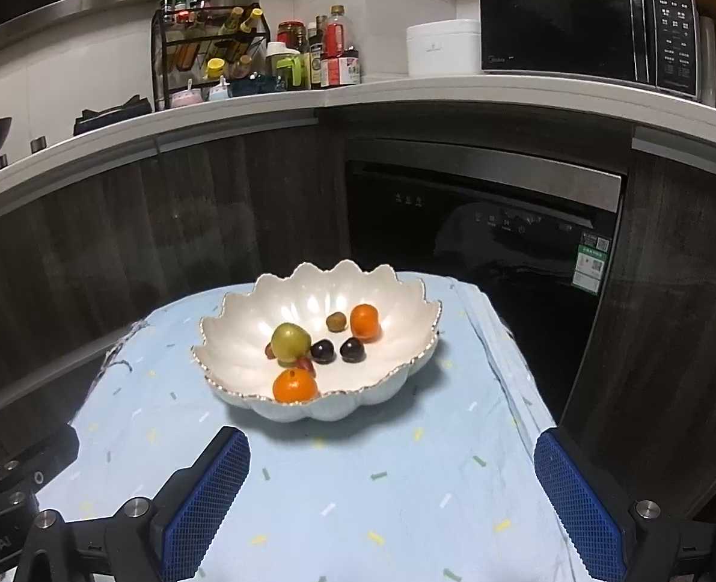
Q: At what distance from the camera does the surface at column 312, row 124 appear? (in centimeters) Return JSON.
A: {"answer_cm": 77.0}
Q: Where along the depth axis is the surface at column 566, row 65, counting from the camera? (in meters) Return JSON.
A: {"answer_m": 0.501}
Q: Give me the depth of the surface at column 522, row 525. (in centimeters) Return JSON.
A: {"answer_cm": 22.3}
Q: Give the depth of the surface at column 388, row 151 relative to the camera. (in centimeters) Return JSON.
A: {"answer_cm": 68.9}
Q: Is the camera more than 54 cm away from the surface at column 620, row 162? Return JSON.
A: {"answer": false}
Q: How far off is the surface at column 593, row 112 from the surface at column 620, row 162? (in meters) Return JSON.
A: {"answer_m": 0.073}
